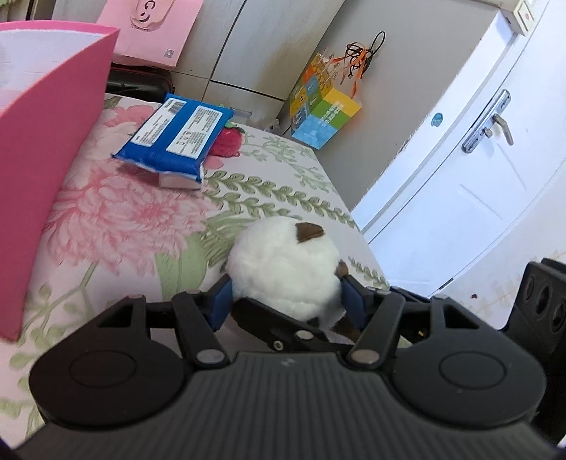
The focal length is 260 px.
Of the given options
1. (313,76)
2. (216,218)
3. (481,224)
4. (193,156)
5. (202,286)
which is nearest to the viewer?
(202,286)

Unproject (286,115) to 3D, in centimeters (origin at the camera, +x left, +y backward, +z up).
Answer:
(0.0, -106.1, 43.9)

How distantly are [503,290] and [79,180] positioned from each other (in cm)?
160.7

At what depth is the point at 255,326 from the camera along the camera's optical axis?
0.406ft

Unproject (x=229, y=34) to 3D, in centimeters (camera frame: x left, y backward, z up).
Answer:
(20.7, -77.7, 67.7)

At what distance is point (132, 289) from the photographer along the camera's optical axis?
0.154 metres

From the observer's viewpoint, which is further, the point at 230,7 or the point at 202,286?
the point at 230,7

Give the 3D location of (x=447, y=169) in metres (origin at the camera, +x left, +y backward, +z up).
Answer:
(-0.443, -0.619, 0.138)

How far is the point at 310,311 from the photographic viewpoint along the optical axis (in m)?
0.135

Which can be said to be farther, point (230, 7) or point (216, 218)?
point (230, 7)

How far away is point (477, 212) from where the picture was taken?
808mm

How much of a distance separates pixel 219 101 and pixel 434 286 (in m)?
1.384

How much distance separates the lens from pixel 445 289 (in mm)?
1276

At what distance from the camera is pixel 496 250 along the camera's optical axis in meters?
1.065

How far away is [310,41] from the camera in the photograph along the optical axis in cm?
89.2

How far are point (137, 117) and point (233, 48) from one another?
0.746 metres

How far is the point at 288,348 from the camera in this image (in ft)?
0.341

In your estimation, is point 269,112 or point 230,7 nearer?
point 230,7

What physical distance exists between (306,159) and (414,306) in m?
0.361

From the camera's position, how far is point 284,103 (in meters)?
1.091

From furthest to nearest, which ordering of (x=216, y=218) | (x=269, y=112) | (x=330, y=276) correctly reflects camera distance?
1. (x=269, y=112)
2. (x=216, y=218)
3. (x=330, y=276)

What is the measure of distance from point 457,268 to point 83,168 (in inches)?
57.33

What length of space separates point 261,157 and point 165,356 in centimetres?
32.1
